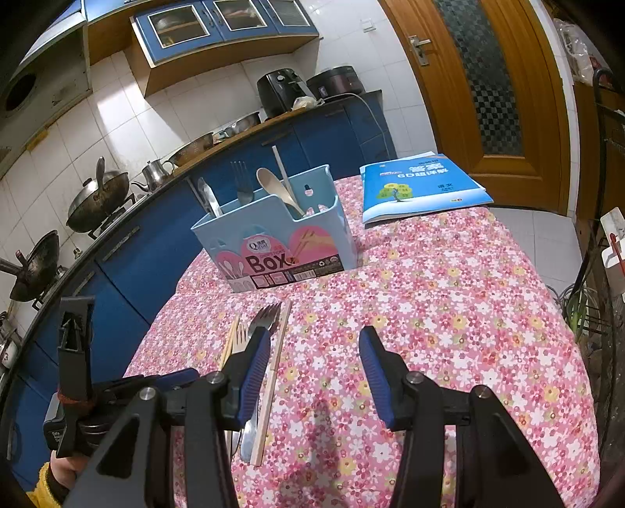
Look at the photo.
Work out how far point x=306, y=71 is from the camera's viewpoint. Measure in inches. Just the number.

50.1

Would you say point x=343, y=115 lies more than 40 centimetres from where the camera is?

yes

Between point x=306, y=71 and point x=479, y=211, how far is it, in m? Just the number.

1.718

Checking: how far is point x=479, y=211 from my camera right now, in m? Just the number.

0.252

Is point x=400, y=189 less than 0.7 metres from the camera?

yes

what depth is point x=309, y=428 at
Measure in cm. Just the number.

14.9

